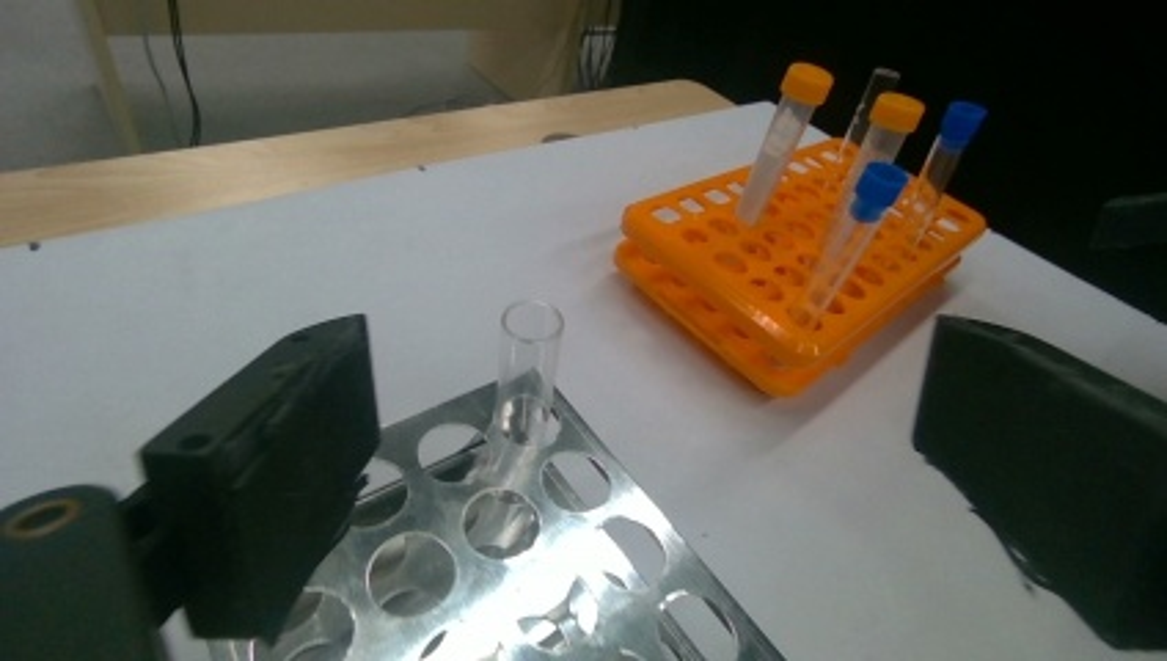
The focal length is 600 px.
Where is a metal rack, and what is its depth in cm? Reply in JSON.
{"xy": [606, 549], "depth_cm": 14.6}
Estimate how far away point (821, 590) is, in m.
0.231
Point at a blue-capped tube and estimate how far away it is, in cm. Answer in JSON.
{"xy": [846, 235], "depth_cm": 23.8}
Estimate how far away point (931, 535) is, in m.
0.261
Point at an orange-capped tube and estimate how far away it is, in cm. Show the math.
Pixel: (780, 147)
Edges: (739, 218), (814, 68)
Size in pixels = sqrt((814 - 739)^2 + (218 - 68)^2) = 168 px
Actual size ≈ 8.1 cm
Distance from the camera = focal length * actual size / size in pixels = 600 * 8.1 / 168 = 28.9 cm
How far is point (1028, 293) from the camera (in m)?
0.432
